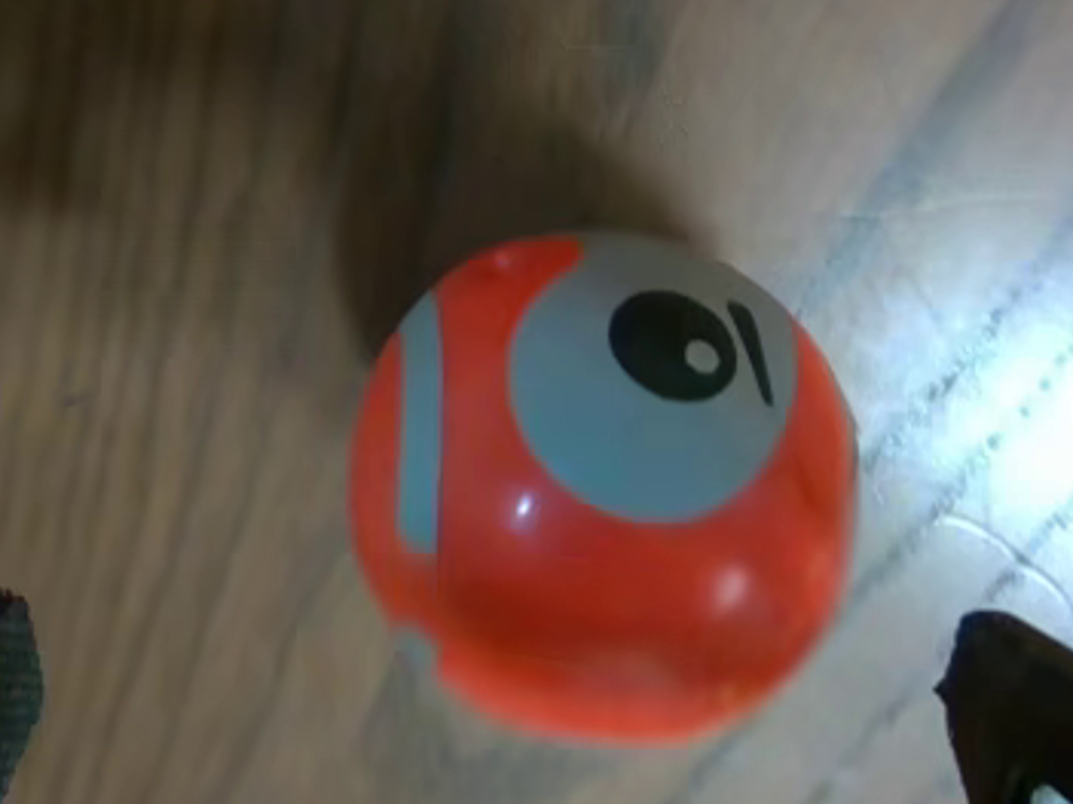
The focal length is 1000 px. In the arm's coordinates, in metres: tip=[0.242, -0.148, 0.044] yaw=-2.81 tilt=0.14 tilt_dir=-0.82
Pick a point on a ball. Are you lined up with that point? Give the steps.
Ball: pixel (603, 460)
Going straight down, the gripper lands at: (482, 669)
Offset right in the image ≈ 0.011 m
Offset up in the image ≈ 0.023 m
Image right, in the arm's axes = (cos(yaw), sin(yaw)) = (cos(-2.81), sin(-2.81)) = (-0.946, -0.326)
Image up, in the arm's axes = (-sin(yaw), cos(yaw)) = (0.326, -0.946)
Move = offset right · image right + offset up · image up = 0.011 · (-0.946, -0.326) + 0.023 · (0.326, -0.946) = (-0.003, -0.025) m
Target = tip + move = (0.242, -0.148) + (-0.003, -0.025) = (0.239, -0.173) m
Distance to move = √((-0.003)² + (-0.025)²) = 0.025 m
Lined up (within 0.02 m)? 0.025 ≥ 0.02, so no
